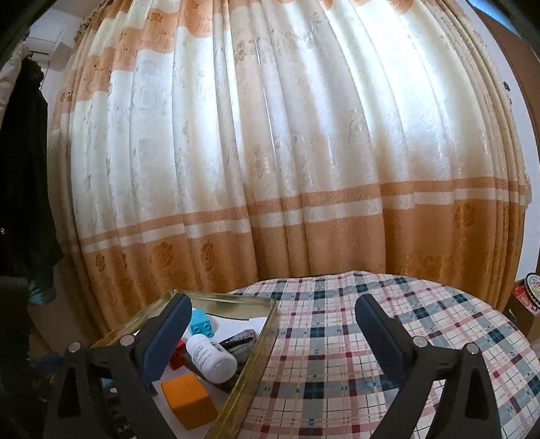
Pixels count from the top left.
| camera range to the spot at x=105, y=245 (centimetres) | 69.3 |
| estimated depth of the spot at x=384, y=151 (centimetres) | 45.0 |
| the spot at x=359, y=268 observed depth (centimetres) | 46.0 |
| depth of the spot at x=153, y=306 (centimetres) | 29.2 |
